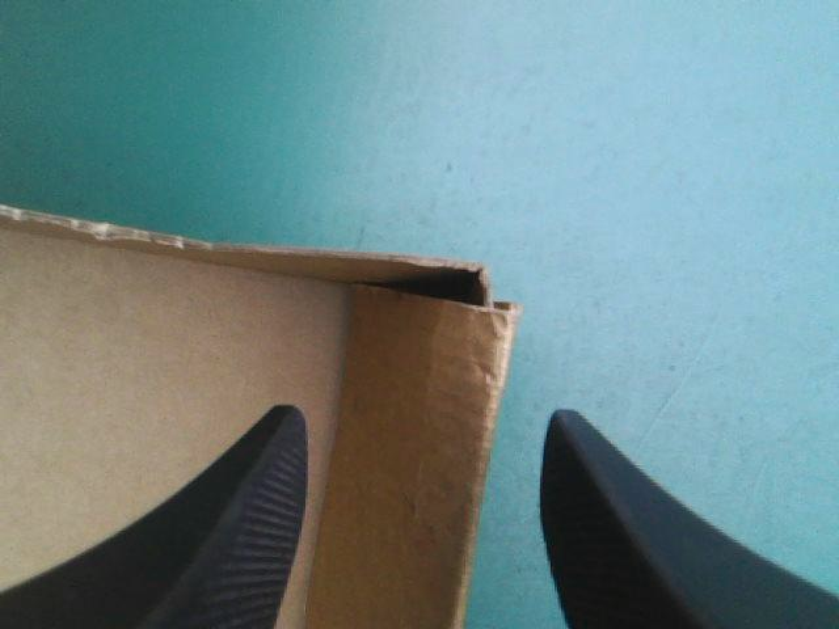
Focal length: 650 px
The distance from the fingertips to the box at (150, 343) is fifteen centimetres.
